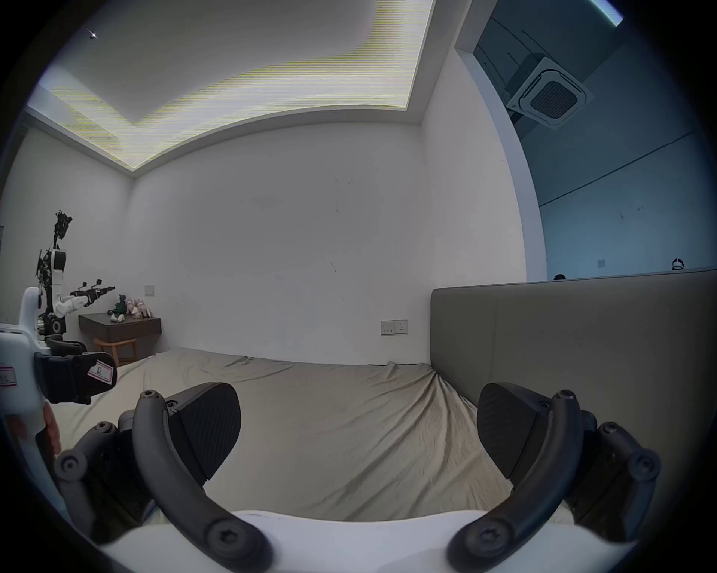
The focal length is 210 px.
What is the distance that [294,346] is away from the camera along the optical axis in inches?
53.92

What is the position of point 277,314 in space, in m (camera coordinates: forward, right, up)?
(1.374, -0.551, -0.192)

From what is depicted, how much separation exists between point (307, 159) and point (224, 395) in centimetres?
170.3

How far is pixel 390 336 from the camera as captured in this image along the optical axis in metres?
1.373

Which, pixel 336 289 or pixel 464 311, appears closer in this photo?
pixel 464 311

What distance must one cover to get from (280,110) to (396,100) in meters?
0.930

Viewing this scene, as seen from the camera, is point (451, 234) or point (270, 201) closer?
point (451, 234)

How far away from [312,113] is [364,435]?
201.9 centimetres

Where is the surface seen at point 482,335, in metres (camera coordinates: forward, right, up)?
(0.687, 0.455, -0.181)

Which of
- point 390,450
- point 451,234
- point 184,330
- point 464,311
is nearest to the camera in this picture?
point 390,450

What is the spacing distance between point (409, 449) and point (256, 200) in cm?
170.6

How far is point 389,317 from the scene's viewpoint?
1.376 metres

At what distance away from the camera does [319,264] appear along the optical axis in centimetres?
138.2

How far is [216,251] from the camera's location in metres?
1.381

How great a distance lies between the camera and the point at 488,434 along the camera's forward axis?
2.58 inches

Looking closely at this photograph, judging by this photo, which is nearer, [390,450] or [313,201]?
[390,450]

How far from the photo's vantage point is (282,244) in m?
1.385

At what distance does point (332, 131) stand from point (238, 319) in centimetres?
162.5

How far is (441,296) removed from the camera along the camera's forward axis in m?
1.157

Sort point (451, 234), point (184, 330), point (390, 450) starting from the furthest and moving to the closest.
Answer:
point (184, 330) > point (451, 234) > point (390, 450)

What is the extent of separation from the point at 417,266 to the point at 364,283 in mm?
373

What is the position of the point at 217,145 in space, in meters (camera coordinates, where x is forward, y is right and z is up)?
(1.405, -1.303, 1.307)

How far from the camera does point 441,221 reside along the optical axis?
4.090 ft
